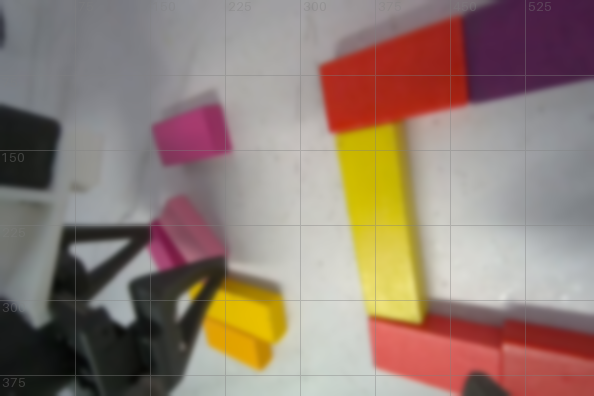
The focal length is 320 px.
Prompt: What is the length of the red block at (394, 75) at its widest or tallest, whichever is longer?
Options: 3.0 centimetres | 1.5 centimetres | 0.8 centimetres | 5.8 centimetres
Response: 5.8 centimetres

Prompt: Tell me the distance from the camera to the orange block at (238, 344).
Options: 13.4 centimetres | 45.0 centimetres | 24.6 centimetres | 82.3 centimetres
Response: 24.6 centimetres

